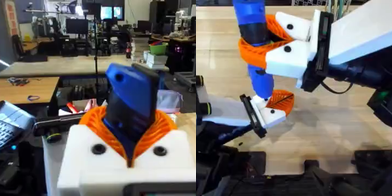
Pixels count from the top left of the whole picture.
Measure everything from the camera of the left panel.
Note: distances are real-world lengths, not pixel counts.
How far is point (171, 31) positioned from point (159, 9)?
2.978ft

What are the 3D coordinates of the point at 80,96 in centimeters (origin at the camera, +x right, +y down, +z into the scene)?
(-23.8, -2.0, 282.6)

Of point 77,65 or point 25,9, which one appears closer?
point 77,65

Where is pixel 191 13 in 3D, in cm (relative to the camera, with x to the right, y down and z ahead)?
(240.2, -218.1, 481.4)

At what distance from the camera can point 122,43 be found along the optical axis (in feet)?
14.735

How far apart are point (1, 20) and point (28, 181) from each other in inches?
126.09

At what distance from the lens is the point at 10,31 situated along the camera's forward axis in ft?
10.331

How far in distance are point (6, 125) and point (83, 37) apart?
349.6 cm

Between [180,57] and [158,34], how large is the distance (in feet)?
3.450

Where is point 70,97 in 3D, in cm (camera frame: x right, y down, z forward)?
(-36.8, -1.2, 280.8)

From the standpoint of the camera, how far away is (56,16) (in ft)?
15.999

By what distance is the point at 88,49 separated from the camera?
3.516 metres

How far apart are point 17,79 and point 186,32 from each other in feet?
13.132

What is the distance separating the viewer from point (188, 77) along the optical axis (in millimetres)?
3863

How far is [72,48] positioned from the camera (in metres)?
3.362

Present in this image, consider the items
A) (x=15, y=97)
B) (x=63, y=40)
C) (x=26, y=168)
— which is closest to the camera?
(x=26, y=168)

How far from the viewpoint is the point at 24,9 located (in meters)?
4.564

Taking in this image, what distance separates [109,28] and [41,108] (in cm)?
396.3

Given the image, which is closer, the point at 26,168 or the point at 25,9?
the point at 26,168

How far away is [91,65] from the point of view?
100.76 inches

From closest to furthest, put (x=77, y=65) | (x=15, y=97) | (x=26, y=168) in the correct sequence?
(x=26, y=168), (x=15, y=97), (x=77, y=65)

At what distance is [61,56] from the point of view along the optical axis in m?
3.159

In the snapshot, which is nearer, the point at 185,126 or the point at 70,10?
the point at 185,126
